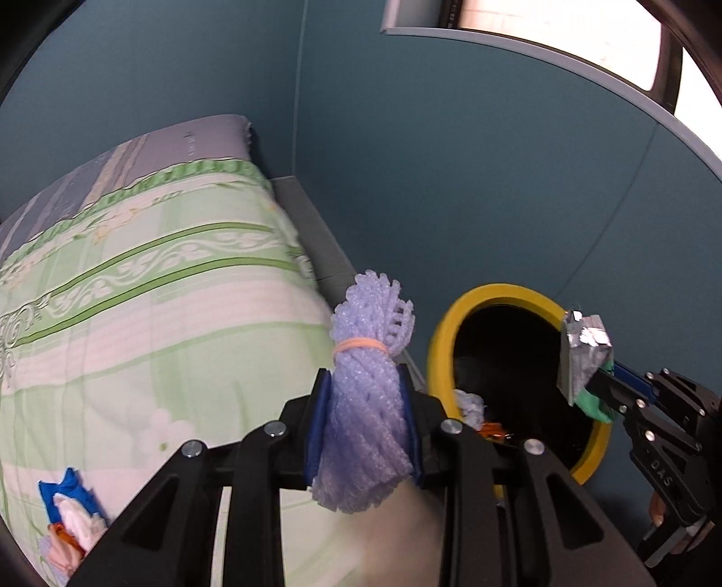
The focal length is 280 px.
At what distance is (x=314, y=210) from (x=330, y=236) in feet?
0.70

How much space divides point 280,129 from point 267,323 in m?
1.41

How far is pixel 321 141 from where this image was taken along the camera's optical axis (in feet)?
3.34

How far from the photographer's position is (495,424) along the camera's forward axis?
1.374 feet

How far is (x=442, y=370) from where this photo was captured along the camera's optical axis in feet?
0.80

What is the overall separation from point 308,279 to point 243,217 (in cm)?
14.2

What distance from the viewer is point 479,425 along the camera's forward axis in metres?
0.40

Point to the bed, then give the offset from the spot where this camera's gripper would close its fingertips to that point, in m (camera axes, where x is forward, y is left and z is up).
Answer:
(158, 316), offset (0.124, 0.231, 0.023)

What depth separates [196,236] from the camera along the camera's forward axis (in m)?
0.33

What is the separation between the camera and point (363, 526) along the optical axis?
0.562ft

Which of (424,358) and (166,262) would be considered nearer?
(166,262)

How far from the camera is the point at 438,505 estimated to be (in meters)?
0.23

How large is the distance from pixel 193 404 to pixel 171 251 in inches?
8.68

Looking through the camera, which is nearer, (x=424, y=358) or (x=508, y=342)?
(x=508, y=342)

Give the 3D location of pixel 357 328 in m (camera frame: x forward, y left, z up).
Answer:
(0.125, 0.002, -0.010)

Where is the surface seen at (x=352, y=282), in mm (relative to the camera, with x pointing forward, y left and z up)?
(1029, 32, 88)

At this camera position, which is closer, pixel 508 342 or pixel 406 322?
pixel 406 322

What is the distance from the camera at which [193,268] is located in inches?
11.69
